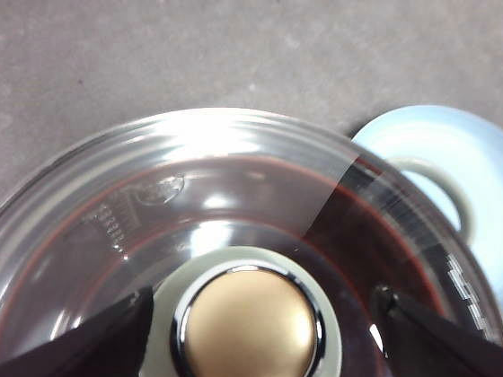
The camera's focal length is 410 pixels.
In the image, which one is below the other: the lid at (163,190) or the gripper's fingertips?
the gripper's fingertips
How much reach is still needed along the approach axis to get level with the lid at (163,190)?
0.100 m
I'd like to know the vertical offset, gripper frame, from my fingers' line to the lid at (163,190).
0.006 m up
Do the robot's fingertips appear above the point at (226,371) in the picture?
yes
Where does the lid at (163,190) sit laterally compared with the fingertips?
0.055 m to the left
